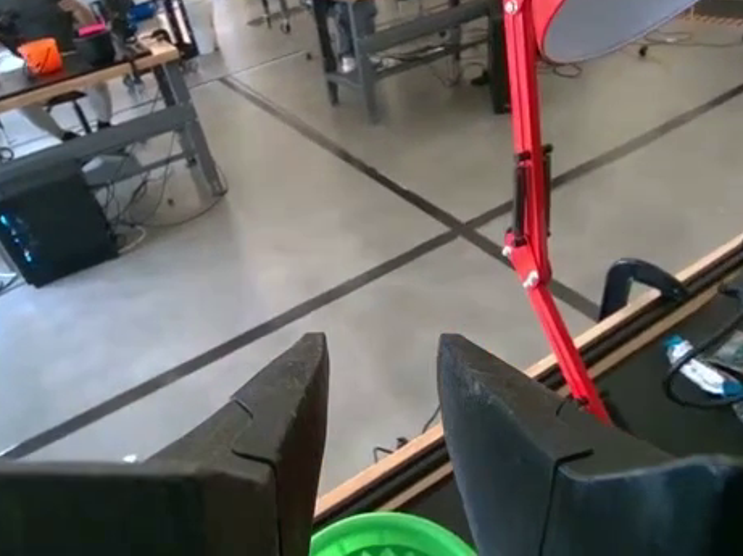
Relative to where the gripper currently aims, the red lamp at 550,29 lies 10.3 cm to the right and 8.2 cm up.
The red lamp at 550,29 lies ahead of the gripper tips, along the gripper axis, by 21.3 cm.
